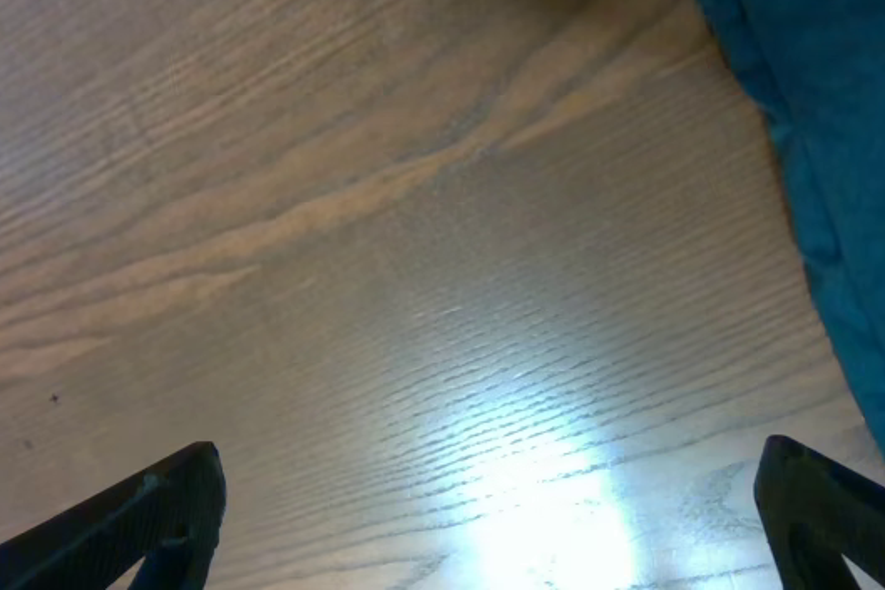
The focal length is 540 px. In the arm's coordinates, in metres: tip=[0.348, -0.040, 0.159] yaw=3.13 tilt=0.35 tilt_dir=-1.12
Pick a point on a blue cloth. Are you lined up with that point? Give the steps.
Blue cloth: at (879, 71)
Where the gripper would land: (544, 318)
Gap right in the picture ≈ 0.133 m
Gap up in the picture ≈ 0.107 m
Picture right, in the arm's axes = (cos(yaw), sin(yaw)) = (cos(3.13), sin(3.13)) = (-1.000, 0.012)
Picture up, in the arm's axes = (-sin(yaw), cos(yaw)) = (-0.012, -1.000)
Move = gap right × picture right + gap up × picture up = 0.133 × (-1.000, 0.012) + 0.107 × (-0.012, -1.000) = (-0.134, -0.105) m
New position = tip + move = (0.348, -0.040) + (-0.134, -0.105) = (0.214, -0.145) m
Distance to move = √((-0.134)² + (-0.105)²) = 0.170 m
Lined up (within 0.02 m)? 0.170 ≥ 0.02, so no
